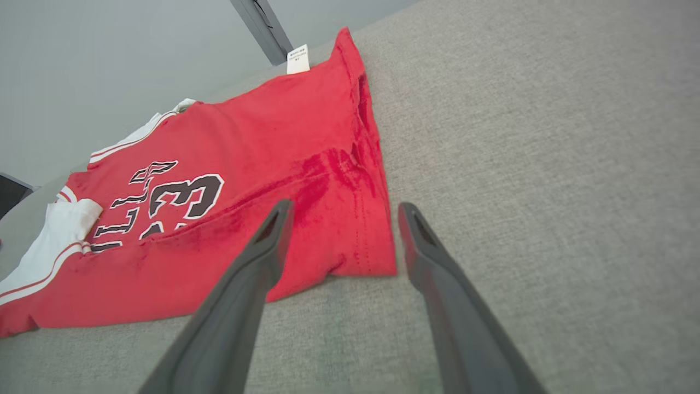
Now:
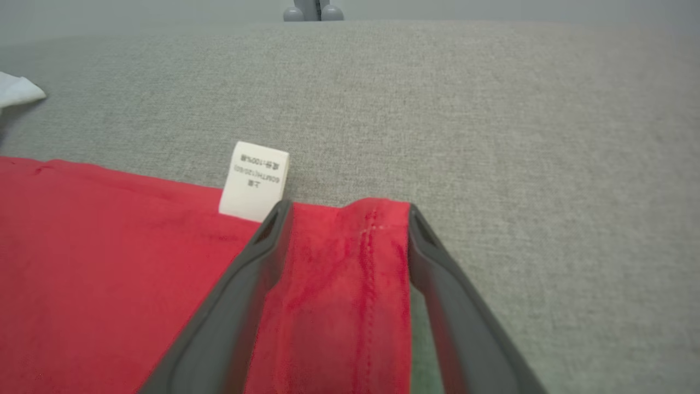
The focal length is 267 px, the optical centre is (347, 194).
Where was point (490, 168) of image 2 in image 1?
[389, 84]
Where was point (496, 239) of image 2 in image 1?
[395, 111]
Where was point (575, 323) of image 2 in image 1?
[440, 127]
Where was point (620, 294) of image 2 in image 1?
[465, 106]
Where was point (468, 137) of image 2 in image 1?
[375, 76]
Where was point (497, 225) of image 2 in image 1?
[394, 105]
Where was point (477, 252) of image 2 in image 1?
[385, 120]
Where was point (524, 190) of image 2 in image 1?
[408, 85]
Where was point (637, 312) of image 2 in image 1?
[476, 109]
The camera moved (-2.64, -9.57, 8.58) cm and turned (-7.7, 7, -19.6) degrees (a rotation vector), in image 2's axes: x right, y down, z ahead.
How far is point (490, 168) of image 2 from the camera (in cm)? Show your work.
Match in image 1: (389, 84)
Lens distortion: small
With the camera's turn undone = (389, 84) rotated by (7.7, -7, 19.6) degrees = (400, 59)
Parallax in y = 59 - 168 = -109 px
Pixels from centre = 59 - 194 = -135 px
Depth = (focal length * move down - pixels from centre * move ahead) / parallax = (267 * (-9.57) - (-135) * 8.58) / (-109) = (-2555.19 - (-1158.3)) / (-109) = -1396.89 / (-109) = 12.8 cm
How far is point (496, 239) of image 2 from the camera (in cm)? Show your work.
Match in image 1: (395, 111)
Lens distortion: small
With the camera's turn undone = (395, 111) rotated by (7.7, -7, 19.6) degrees = (396, 89)
Parallax in y = 89 - 239 = -150 px
Pixels from centre = 89 - 194 = -105 px
Depth = (focal length * move down - pixels from centre * move ahead) / parallax = (267 * (-9.57) - (-105) * 8.58) / (-150) = (-2555.19 - (-900.9)) / (-150) = -1654.29 / (-150) = 11.0 cm
